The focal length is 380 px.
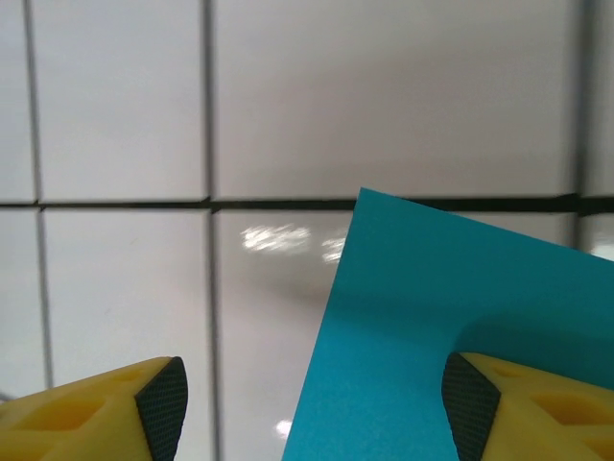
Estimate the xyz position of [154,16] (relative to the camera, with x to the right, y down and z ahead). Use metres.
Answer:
(-0.052, -0.075, 0.130)

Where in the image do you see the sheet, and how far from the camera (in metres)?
(432, 336), 0.095 metres

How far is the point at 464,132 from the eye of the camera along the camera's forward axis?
0.089m

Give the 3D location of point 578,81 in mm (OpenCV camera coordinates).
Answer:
(57, -32, 78)

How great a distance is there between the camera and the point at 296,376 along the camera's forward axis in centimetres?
11.5

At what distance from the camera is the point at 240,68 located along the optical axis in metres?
0.116

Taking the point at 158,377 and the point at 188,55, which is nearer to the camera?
the point at 158,377

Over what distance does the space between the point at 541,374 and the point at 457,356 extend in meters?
0.017

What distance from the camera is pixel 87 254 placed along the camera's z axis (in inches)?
6.17

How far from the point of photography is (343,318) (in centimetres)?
10.6

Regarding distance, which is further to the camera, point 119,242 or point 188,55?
point 119,242

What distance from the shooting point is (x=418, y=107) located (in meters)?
0.093

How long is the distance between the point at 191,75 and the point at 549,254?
11.6 cm

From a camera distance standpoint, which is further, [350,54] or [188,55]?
[188,55]

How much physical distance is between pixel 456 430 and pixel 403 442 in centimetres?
2.0

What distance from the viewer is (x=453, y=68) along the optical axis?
8.9 cm

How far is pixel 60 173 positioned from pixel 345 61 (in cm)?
13.2

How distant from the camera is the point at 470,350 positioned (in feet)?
0.300
